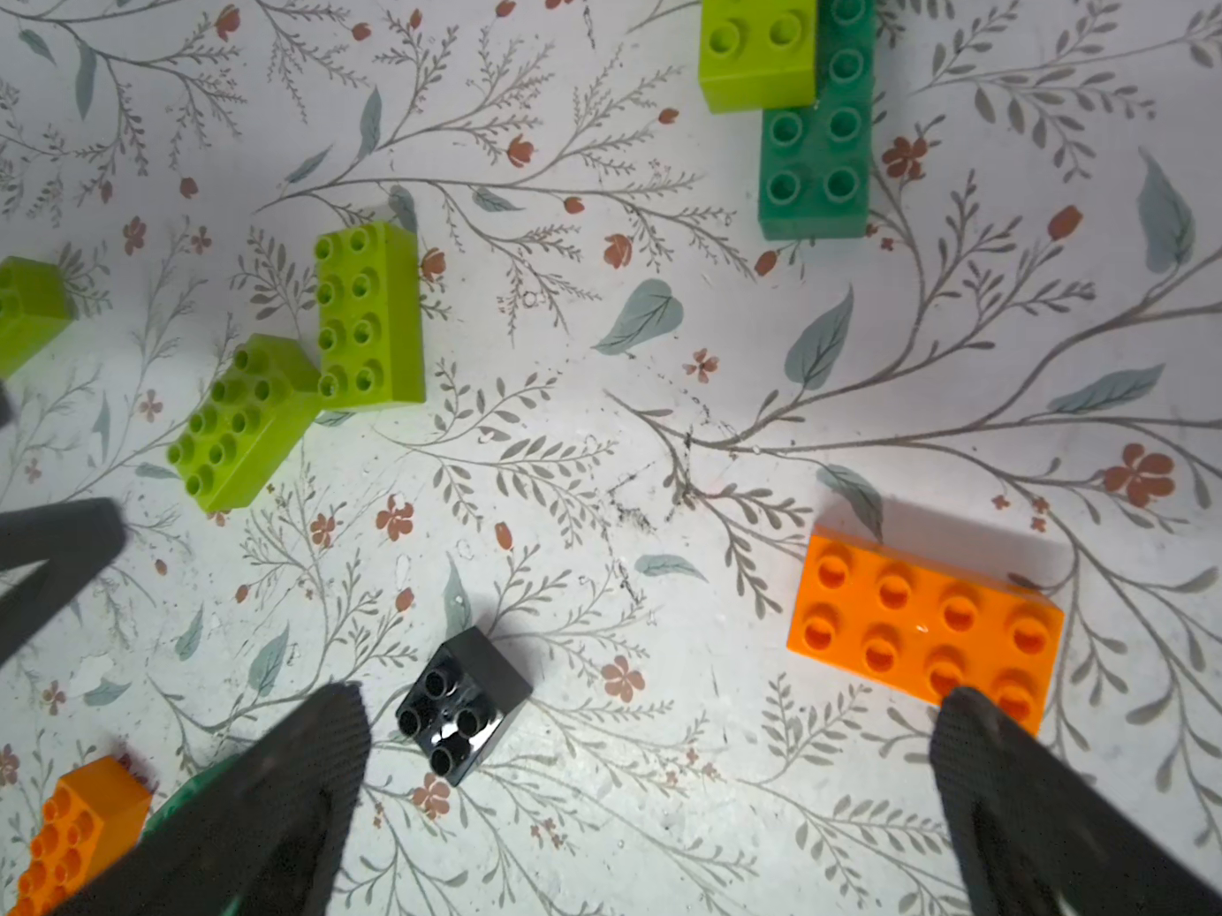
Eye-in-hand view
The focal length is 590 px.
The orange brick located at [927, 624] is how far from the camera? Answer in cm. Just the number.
16.0

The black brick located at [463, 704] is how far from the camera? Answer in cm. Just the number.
20.1

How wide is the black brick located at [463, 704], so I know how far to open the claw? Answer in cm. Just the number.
3.3

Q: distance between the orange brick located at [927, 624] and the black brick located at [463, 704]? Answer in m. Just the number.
0.149

